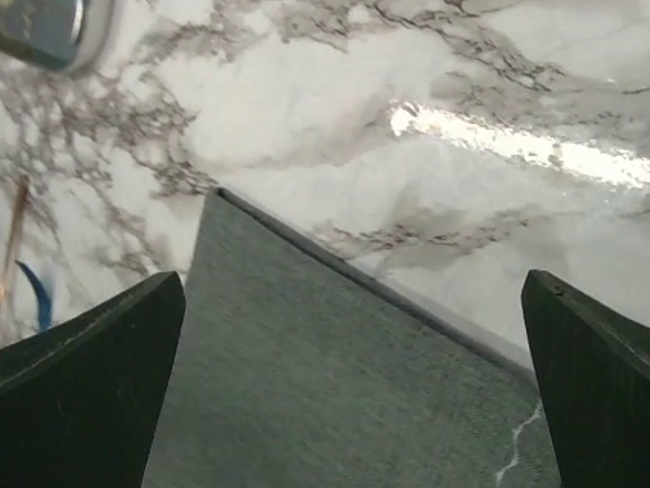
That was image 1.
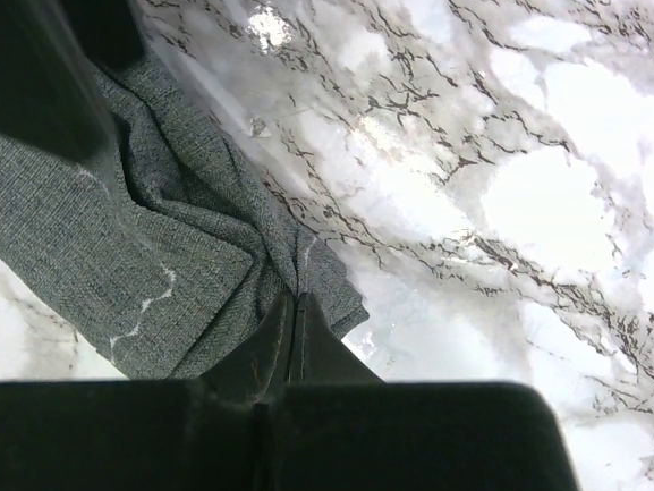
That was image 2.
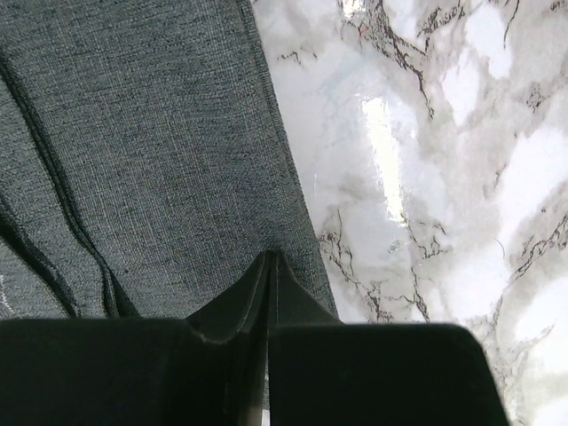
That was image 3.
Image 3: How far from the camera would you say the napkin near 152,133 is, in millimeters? Around 131 mm.
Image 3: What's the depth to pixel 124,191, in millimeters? Around 138 mm.
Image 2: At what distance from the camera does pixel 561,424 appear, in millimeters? Around 212 mm.
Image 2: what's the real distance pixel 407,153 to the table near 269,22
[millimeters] Around 68 mm.
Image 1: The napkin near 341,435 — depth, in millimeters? Around 308 mm.
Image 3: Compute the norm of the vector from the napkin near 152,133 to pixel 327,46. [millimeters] Around 73 mm.
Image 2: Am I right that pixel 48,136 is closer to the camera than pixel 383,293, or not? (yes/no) Yes.
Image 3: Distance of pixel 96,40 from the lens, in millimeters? Around 120 mm.
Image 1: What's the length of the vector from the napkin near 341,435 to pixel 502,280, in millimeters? Around 120 mm.
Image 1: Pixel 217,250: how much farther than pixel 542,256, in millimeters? Around 132 mm.
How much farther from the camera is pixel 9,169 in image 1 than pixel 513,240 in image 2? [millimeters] 377 mm.
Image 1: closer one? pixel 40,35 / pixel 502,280 Pixel 502,280.
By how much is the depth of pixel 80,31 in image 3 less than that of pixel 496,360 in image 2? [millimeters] 80 mm.
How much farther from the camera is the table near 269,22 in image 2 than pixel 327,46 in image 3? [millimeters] 26 mm.
